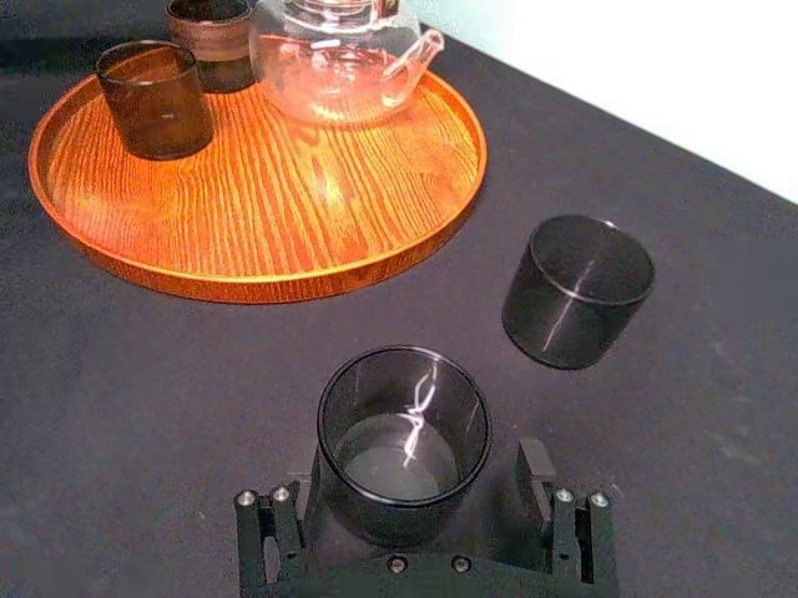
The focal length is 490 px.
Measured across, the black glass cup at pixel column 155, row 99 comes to 6.0 cm.
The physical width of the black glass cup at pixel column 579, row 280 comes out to 6.1 cm.
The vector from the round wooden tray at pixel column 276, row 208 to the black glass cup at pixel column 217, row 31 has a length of 17.2 cm.
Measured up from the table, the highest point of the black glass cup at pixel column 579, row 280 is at 5.8 cm.
